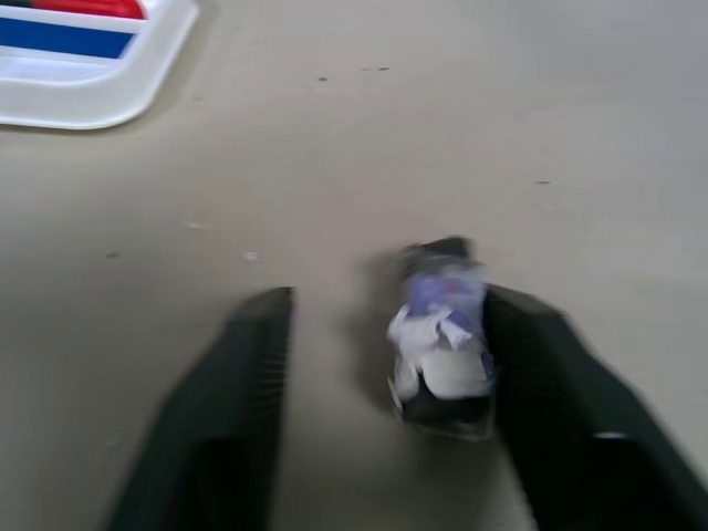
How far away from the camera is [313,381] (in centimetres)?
9.7

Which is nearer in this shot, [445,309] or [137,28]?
[445,309]

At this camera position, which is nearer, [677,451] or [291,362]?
[677,451]

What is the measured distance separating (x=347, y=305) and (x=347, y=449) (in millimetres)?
33

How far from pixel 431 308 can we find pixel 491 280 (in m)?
0.030

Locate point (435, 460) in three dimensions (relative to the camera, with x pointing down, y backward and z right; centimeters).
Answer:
(4.0, -8.9, 1.8)

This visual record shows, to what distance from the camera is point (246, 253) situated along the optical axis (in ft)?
0.370

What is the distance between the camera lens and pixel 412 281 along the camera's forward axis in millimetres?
95

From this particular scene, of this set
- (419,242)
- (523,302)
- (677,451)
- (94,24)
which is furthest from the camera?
(94,24)

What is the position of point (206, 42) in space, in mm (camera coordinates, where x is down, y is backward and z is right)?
(-84, -164, -54)

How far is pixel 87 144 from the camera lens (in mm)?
134

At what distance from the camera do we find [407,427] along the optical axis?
93 mm

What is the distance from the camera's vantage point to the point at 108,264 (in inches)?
4.29

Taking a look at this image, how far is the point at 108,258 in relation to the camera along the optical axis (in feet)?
0.361

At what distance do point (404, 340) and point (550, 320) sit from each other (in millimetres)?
27

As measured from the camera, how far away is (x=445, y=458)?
3.53 inches

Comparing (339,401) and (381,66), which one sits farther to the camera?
(381,66)

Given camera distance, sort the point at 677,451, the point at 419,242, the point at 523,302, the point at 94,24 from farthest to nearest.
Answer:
the point at 94,24, the point at 419,242, the point at 523,302, the point at 677,451

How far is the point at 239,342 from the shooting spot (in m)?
0.072

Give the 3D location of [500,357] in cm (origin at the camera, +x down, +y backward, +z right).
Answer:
(1.8, -8.5, 3.0)

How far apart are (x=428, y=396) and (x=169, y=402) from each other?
0.046 meters
